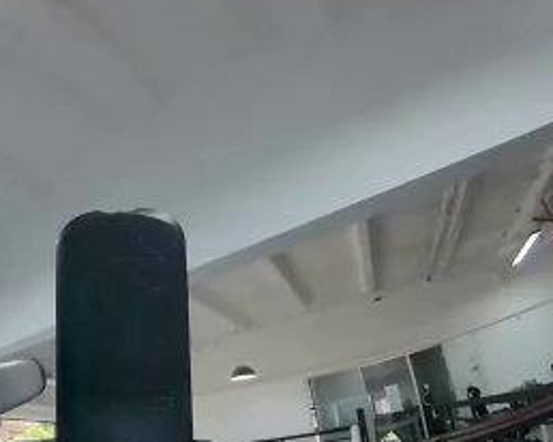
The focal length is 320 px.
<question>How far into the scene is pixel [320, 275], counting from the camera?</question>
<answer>6.33 metres.</answer>
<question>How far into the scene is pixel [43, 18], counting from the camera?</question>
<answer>1.85 metres.</answer>
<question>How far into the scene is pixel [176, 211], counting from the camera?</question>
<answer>2.30 metres.</answer>
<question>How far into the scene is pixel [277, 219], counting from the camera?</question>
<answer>2.00 metres.</answer>
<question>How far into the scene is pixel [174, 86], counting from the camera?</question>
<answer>2.78 metres.</answer>
